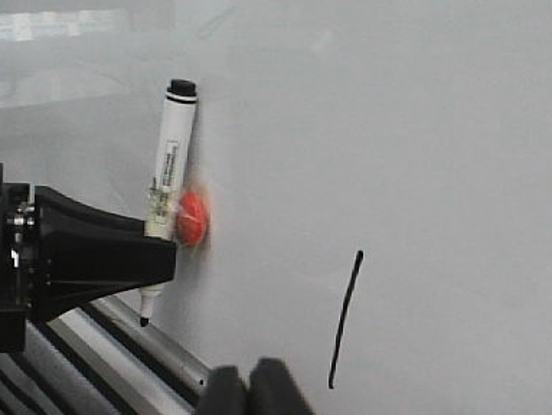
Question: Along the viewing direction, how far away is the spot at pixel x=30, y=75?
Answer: 50.4cm

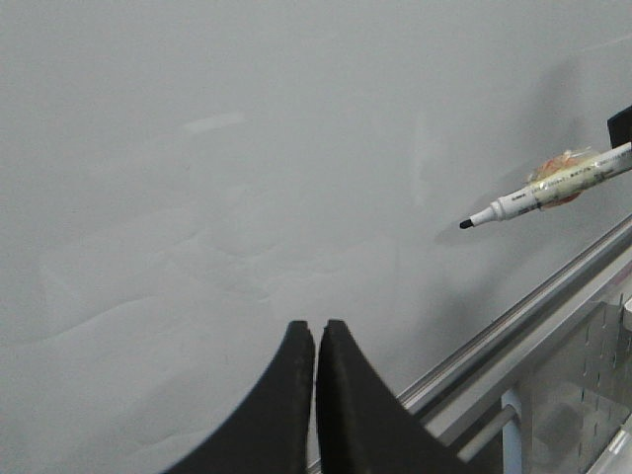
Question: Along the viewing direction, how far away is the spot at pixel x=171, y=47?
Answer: 18.9cm

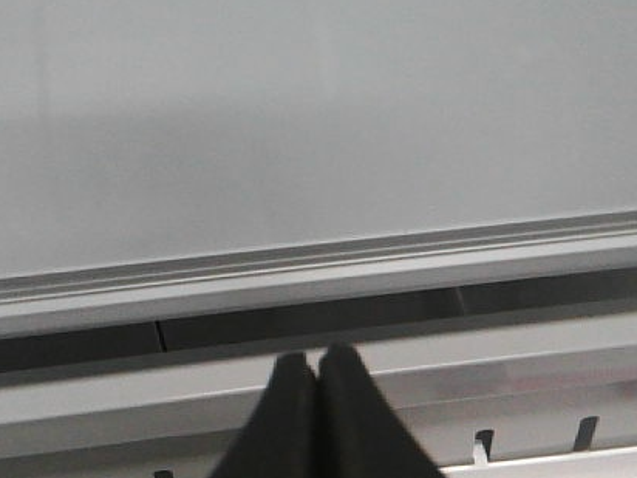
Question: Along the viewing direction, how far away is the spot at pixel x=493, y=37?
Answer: 26.5cm

